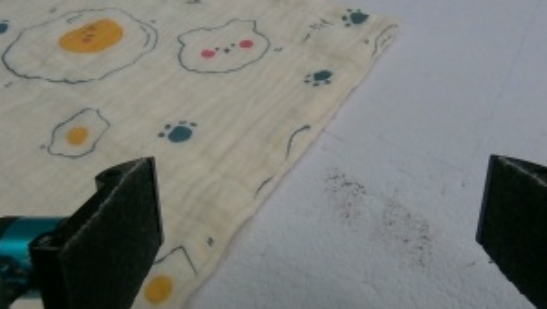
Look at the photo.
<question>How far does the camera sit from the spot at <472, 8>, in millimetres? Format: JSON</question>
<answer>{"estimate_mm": 264}</answer>
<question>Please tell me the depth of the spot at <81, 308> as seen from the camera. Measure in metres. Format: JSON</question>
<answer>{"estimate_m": 0.066}</answer>
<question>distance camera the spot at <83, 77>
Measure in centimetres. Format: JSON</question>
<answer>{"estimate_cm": 21.8}</answer>
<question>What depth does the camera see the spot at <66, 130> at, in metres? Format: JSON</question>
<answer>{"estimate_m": 0.192}</answer>
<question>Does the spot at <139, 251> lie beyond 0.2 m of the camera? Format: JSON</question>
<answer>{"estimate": false}</answer>
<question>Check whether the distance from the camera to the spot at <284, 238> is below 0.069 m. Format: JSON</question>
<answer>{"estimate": false}</answer>
